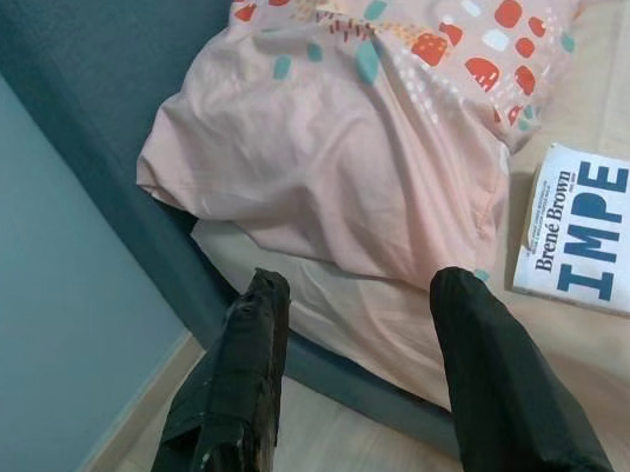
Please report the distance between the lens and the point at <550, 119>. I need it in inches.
About 21.2 inches.
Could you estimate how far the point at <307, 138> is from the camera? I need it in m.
About 0.411 metres from the camera.
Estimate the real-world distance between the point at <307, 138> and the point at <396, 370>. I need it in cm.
About 25.8 centimetres, straight-line.
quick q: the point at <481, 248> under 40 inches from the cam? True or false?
true
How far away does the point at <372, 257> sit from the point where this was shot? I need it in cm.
43.0 centimetres or so.
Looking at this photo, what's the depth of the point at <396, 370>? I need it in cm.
I'd say 50.1 centimetres.
